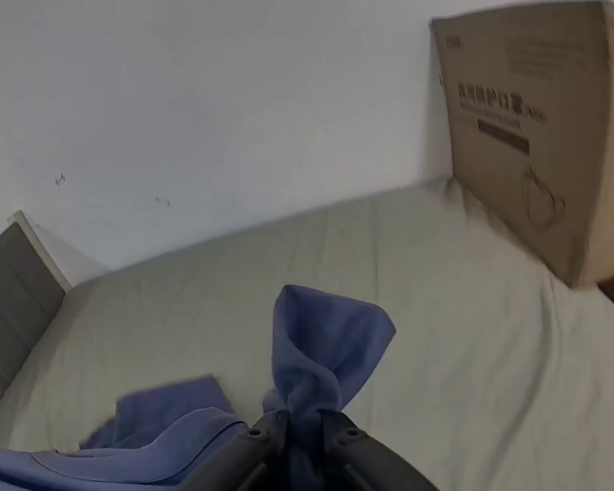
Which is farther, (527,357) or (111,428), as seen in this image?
(111,428)

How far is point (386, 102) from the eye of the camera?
0.87 meters

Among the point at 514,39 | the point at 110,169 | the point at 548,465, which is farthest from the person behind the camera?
the point at 110,169

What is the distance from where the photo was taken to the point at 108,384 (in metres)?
0.55

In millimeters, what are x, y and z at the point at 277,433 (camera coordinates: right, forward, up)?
(-9, 89, -58)

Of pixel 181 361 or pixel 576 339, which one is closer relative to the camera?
pixel 576 339

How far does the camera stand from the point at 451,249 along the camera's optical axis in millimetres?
651

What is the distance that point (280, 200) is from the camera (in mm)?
1007

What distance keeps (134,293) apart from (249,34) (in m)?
0.80

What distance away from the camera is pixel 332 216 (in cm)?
91.6

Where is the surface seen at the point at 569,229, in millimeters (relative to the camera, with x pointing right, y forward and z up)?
(465, 450, 42)

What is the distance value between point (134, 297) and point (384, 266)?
0.69 meters

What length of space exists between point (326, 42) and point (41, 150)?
3.187 feet

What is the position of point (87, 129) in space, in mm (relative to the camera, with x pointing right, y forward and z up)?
(-681, 826, 383)

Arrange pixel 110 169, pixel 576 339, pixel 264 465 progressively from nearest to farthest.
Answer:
pixel 264 465
pixel 576 339
pixel 110 169

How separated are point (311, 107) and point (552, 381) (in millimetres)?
852

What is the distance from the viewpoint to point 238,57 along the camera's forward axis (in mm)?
784

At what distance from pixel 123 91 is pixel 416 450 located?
3.556 feet

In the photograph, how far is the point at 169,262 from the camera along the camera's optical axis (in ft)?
3.17

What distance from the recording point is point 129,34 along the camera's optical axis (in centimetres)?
70.3

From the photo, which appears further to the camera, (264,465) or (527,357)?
(527,357)

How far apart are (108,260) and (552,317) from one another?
1.32 meters

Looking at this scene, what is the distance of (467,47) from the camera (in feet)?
2.04
